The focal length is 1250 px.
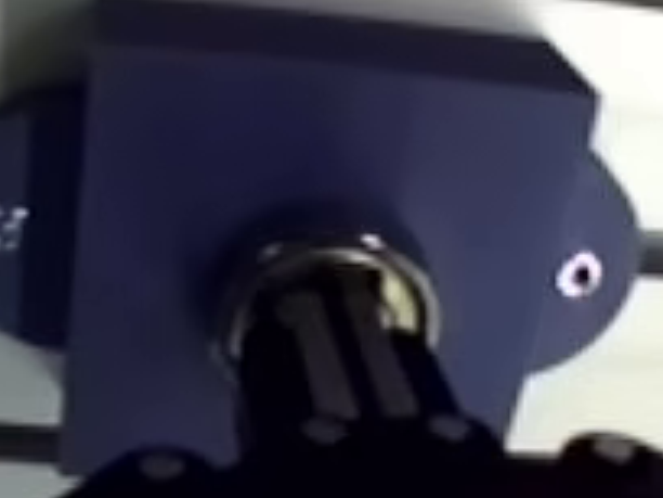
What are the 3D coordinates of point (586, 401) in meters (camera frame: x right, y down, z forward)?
(0.050, 0.030, 0.240)

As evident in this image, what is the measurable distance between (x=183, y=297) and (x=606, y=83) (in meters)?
0.081

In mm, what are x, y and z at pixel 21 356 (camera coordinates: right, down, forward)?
(-55, 19, 216)

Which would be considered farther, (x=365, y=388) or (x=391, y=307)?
(x=391, y=307)

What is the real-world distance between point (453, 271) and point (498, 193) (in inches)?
0.56

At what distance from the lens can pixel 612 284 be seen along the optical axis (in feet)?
0.707

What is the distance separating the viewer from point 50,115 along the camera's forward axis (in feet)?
0.614

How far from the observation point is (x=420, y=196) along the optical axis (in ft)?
0.605

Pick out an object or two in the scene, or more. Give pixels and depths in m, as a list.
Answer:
- blue-grey housing [183, 170]: 0.177 m
- metal bearing [391, 262]: 0.181 m

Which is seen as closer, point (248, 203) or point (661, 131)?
point (248, 203)

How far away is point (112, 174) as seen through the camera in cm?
17.5

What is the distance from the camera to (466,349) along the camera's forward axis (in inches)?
7.80

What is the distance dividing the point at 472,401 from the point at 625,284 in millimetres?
37

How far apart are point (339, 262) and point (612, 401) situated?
87mm

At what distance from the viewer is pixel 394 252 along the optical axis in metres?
0.182

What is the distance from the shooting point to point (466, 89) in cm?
17.9

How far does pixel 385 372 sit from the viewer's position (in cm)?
15.6

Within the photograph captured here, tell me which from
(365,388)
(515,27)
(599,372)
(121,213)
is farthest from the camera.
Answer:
(599,372)
